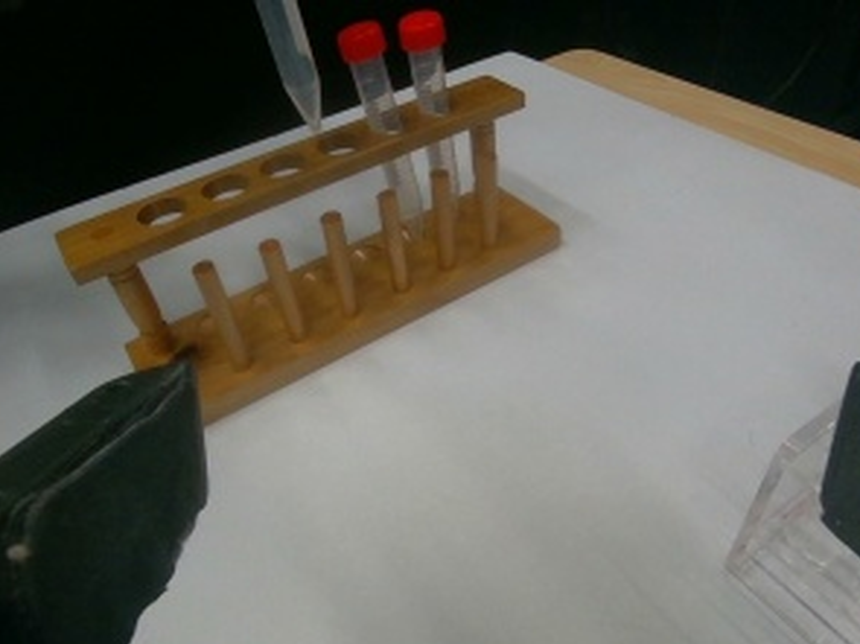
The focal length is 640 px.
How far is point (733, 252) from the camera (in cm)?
36.4
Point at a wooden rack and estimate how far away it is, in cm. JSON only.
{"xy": [269, 330], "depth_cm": 32.5}
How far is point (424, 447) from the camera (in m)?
0.28
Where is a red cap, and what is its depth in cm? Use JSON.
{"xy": [412, 30], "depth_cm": 29.6}
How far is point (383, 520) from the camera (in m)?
0.26
